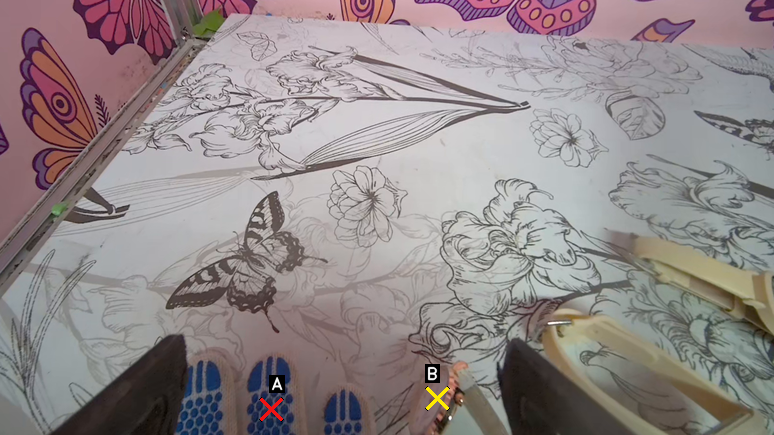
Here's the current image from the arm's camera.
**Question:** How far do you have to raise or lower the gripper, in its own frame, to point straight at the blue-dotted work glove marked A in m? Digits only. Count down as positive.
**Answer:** +0.065

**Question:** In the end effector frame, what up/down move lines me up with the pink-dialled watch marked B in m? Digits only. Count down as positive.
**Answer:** +0.053

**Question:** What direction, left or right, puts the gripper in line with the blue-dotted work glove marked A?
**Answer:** left

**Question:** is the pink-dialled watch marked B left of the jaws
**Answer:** nope

